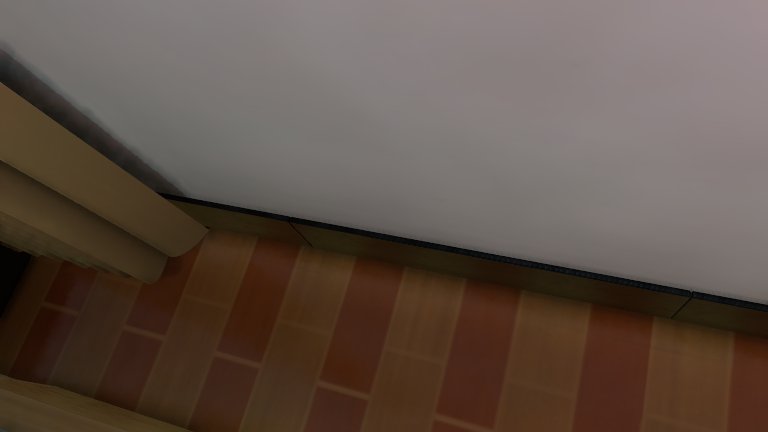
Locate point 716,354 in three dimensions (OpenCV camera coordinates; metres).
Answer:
(0.489, 0.204, 0.848)

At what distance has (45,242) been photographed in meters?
0.923

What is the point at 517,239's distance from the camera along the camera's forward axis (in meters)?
0.769

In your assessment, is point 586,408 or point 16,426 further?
point 586,408

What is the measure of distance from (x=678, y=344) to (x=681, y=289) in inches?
5.44

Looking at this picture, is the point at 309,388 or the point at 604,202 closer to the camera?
the point at 604,202

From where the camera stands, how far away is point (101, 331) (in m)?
1.088

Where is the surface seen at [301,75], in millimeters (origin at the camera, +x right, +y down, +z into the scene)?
(-76, -129, 530)

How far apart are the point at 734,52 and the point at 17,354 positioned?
4.081ft

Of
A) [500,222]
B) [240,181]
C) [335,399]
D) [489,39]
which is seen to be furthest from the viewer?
[335,399]

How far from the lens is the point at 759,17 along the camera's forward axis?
33.4cm

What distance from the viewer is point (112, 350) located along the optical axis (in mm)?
1067

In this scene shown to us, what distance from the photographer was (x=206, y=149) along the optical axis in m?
0.770

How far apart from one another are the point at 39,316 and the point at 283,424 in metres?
0.563

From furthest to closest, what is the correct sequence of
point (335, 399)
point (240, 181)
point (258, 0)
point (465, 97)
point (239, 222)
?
point (239, 222) > point (335, 399) > point (240, 181) > point (465, 97) > point (258, 0)

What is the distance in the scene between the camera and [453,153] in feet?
1.940

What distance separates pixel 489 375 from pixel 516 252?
0.718 ft

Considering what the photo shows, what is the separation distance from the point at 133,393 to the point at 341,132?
0.701 m

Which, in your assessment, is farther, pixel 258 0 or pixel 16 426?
pixel 16 426

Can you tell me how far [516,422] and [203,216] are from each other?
64.5cm

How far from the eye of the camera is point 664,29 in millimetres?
362

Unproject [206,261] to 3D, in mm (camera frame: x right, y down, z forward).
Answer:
(-338, 87, 1098)

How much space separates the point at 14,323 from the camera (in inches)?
44.81
